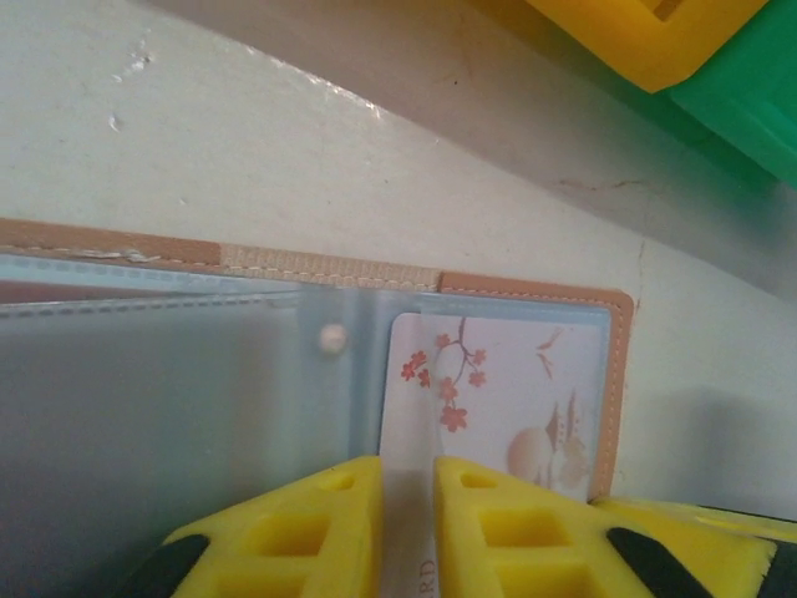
- Which side of the frame, right or left, is free of the yellow bin at (648,30)?
- left
- Moving the yellow bin at (648,30) away from the photo's centre by pulling: which side is the puller on, right or left?
- right
